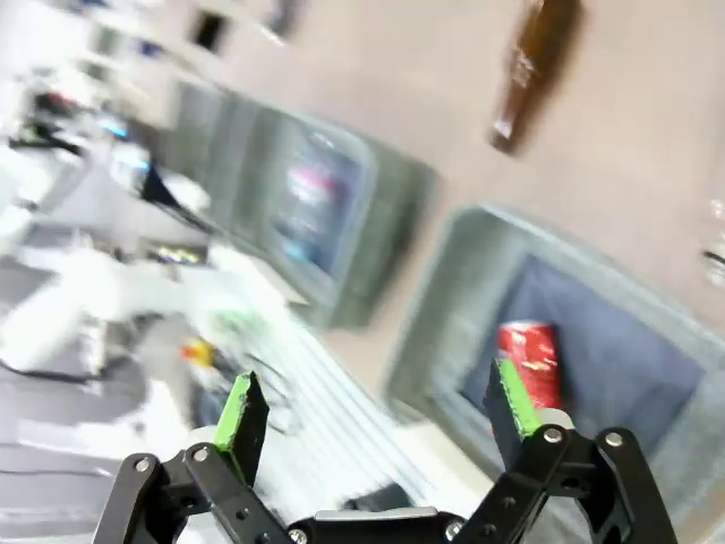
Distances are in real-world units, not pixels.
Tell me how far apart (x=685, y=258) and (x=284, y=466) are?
2.868 ft

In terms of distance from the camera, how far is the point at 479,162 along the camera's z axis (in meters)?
0.423

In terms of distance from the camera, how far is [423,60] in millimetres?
475

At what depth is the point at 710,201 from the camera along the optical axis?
259 mm

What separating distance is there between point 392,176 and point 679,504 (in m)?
0.423

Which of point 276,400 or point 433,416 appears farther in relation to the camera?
point 276,400

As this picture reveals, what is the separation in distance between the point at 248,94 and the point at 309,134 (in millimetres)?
284

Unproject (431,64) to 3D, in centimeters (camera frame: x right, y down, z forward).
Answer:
(8.5, -27.1, 46.6)

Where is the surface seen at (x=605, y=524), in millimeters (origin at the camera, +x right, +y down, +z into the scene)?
(60, 61, 78)

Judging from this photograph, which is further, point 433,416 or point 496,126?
point 433,416

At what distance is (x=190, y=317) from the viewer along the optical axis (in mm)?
971

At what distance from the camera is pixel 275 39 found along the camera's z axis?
2.318 ft

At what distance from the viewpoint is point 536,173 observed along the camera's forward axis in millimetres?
379

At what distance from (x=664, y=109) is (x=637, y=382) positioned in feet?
0.815

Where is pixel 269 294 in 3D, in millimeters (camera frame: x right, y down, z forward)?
(-126, 19, 544)

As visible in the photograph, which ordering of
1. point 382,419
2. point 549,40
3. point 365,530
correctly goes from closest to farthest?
point 365,530
point 549,40
point 382,419

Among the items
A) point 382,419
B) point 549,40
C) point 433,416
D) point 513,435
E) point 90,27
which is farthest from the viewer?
point 90,27

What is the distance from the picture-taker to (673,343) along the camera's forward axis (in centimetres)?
27.3

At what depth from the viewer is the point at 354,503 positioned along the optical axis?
59.7cm

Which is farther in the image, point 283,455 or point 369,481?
point 283,455

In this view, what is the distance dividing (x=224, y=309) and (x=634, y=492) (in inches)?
38.52

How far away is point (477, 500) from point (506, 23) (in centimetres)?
49.5

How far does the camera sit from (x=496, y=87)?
1.330 feet
